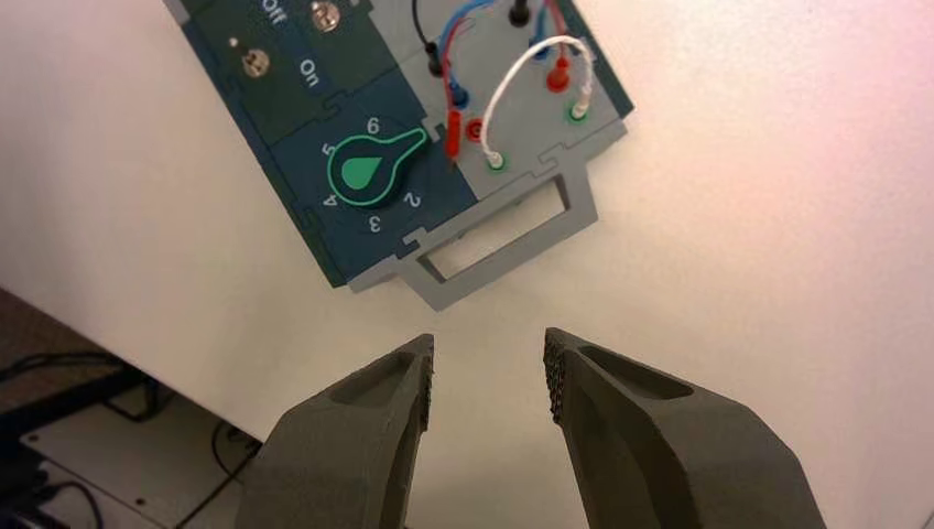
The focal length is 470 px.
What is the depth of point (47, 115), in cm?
40.6
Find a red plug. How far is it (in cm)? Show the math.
Pixel: (452, 146)
Edges: (451, 159), (455, 110)
Size in pixels = sqrt((455 - 451)^2 + (159 - 110)^2) = 49 px
Actual size ≈ 2.9 cm
Distance from the camera = focal length * actual size / size in pixels = 470 * 2.9 / 49 = 27.8 cm
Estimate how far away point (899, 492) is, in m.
0.366
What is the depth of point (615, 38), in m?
0.358
